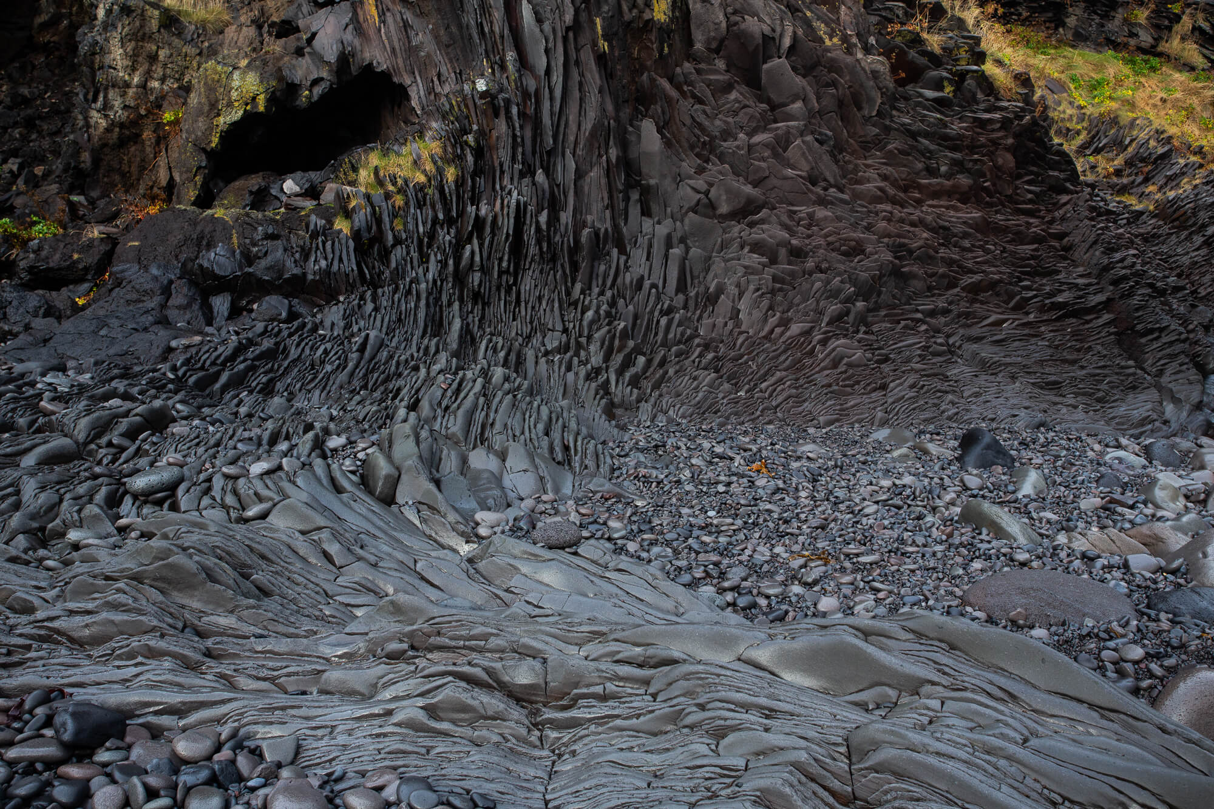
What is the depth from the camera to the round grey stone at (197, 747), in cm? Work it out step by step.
Opposite edges: (171, 744), (218, 744)
Real size across the view ≈ 18.8 cm
Apparent size = 218 - 171 = 47 px
Focal length ≈ 690 px
Distance from the camera = focal length * real size / apparent size = 690 * 18.8 / 47 = 276.0 cm
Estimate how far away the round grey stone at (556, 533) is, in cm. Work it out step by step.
Opposite edges: (531, 533), (581, 533)
Real size across the view ≈ 40.1 cm
Apparent size = 581 - 531 = 50 px
Distance from the camera = focal length * real size / apparent size = 690 * 40.1 / 50 = 553.4 cm
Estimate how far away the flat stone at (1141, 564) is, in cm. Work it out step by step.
Opposite edges: (1124, 562), (1163, 564)
Real size across the view ≈ 27.5 cm
Apparent size = sqrt((1163 - 1124)^2 + (564 - 562)^2) = 39 px
Distance from the camera = focal length * real size / apparent size = 690 * 27.5 / 39 = 486.5 cm
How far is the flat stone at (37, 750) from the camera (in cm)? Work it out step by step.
Opposite edges: (4, 752), (72, 753)
Real size across the view ≈ 25.6 cm
Apparent size = sqrt((72 - 4)^2 + (753 - 752)^2) = 68 px
Distance from the camera = focal length * real size / apparent size = 690 * 25.6 / 68 = 259.8 cm
